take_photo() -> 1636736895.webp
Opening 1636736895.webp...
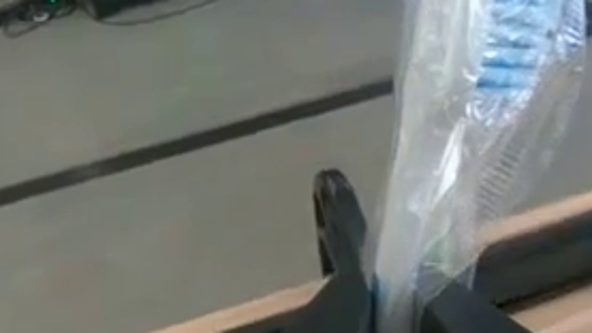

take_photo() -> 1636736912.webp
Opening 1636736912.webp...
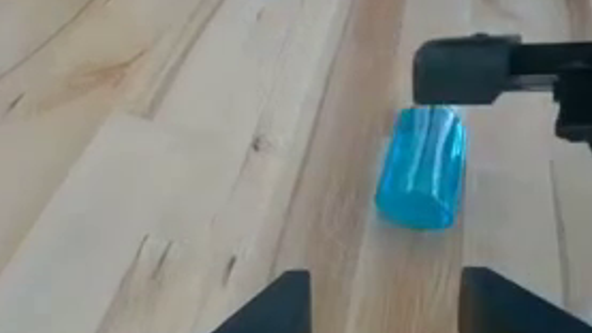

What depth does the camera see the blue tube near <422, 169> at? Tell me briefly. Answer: Roughly 0.31 m.
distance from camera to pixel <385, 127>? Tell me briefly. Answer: 0.36 m.
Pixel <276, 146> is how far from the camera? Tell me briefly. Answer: 0.34 m, roughly.
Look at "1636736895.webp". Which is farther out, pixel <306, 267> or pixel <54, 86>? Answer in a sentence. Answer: The farther one is pixel <54, 86>.
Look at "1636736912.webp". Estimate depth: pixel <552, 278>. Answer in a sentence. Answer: The camera is 0.29 m from pixel <552, 278>.
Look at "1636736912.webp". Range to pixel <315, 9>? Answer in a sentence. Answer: It's roughly 0.44 m from the lens.
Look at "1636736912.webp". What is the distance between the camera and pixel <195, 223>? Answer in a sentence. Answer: That's 0.29 m.
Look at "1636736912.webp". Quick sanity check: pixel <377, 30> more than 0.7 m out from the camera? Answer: No.
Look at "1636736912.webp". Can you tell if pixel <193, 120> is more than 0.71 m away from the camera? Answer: No.
